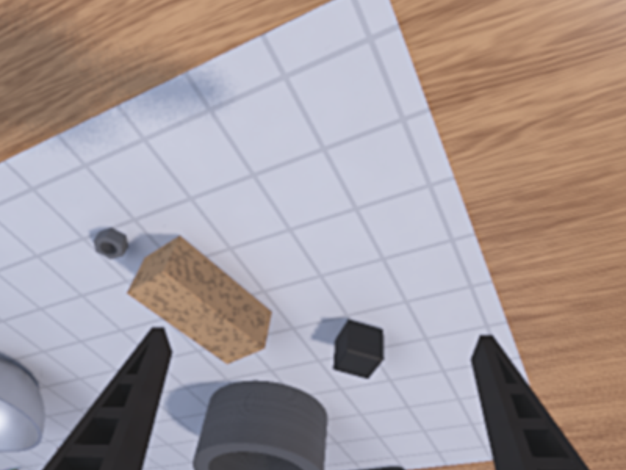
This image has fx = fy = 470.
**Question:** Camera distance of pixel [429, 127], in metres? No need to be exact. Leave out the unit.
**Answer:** 0.21

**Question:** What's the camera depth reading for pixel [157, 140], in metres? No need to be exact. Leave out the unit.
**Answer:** 0.23

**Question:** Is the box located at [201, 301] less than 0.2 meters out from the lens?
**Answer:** no

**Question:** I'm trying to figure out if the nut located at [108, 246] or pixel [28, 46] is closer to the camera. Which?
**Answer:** pixel [28, 46]

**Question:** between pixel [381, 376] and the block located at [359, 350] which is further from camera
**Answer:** pixel [381, 376]

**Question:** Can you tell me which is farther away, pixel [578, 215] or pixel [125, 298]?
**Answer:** pixel [125, 298]

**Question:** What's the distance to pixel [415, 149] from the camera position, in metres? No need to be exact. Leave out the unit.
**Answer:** 0.22

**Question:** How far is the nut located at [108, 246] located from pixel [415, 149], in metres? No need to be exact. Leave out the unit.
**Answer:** 0.18

